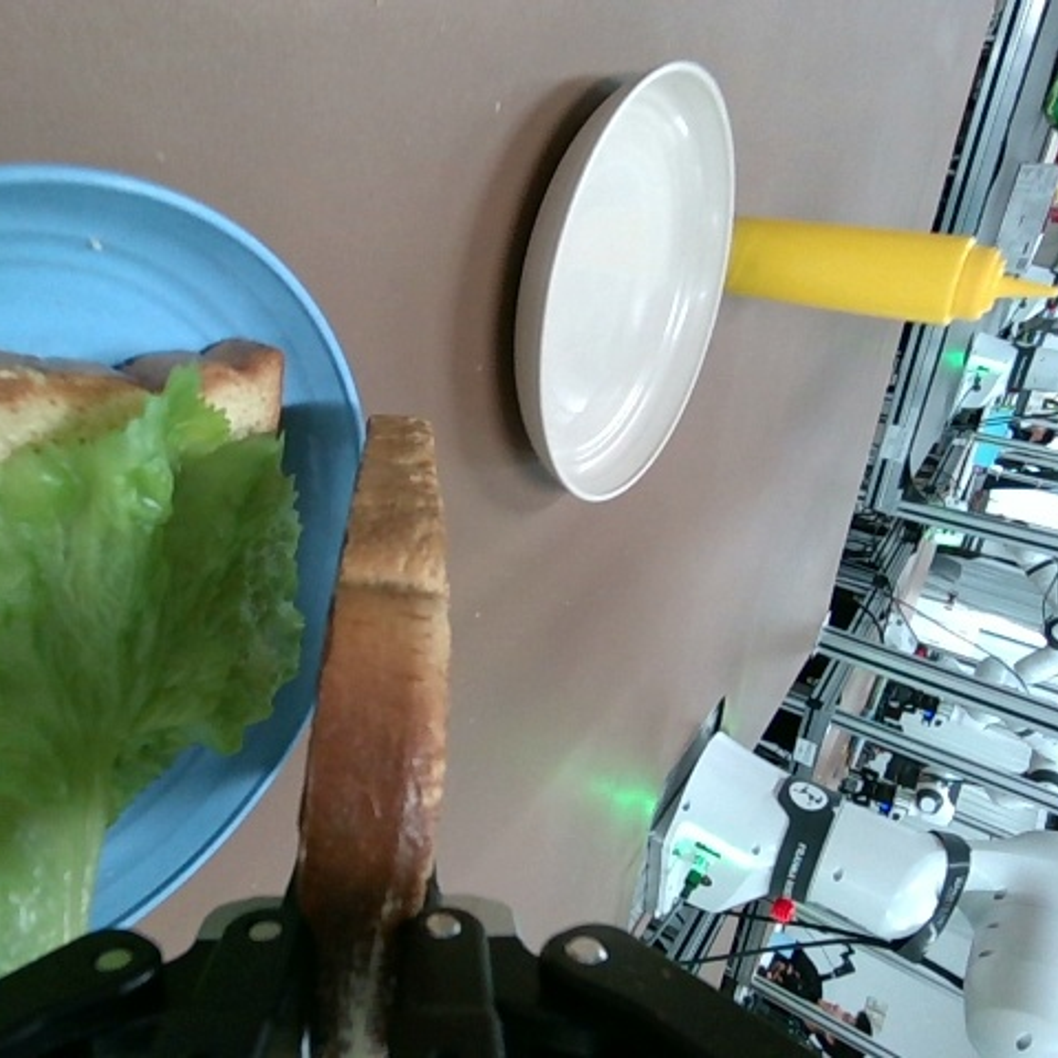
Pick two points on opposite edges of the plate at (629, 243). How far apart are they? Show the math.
True span ≈ 18.8 cm
Opposite edges: (569, 490), (676, 63)
Span in pixels = √((676 - 569)² + (490 - 63)²) = 440 px
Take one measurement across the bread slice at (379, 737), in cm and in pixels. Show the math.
True span ≈ 1.7 cm
Opposite edges: (312, 730), (444, 745)
Span in pixels = √((444 - 312)² + (745 - 730)²) = 133 px
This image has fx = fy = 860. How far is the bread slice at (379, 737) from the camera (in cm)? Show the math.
Distance = focal length · true span / span in pixels = 860 · 1.7 / 133 = 11.0 cm
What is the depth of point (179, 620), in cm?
19.3
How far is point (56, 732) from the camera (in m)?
0.175
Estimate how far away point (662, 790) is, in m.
0.876
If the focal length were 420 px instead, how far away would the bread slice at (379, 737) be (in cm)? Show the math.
Distance = focal length · true span / span in pixels = 420 · 1.7 / 133 = 5.4 cm
